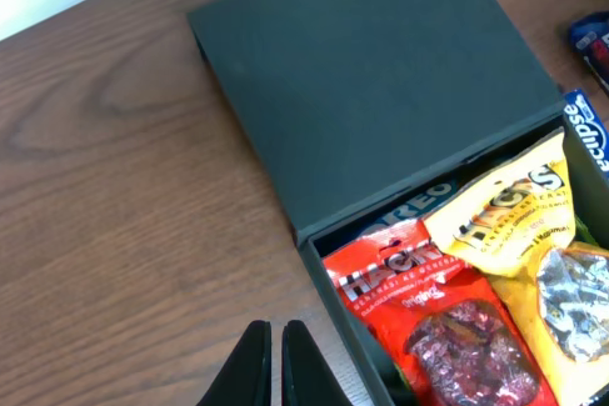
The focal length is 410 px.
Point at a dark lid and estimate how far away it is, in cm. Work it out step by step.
Pixel: (384, 78)
Endpoints: (245, 129), (496, 1)
Size in the image = √((496 − 245)² + (129 − 1)²) = 282 px
Actual size ≈ 19.8 cm
Depth = focal length × actual size / size in the image = 410 × 19.8 / 282 = 28.8 cm
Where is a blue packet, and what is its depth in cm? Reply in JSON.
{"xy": [598, 43], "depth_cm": 34.0}
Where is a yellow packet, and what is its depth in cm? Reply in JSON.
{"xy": [584, 295], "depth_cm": 25.1}
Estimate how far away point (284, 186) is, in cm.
25.9
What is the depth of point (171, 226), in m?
0.34
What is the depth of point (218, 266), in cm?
33.3
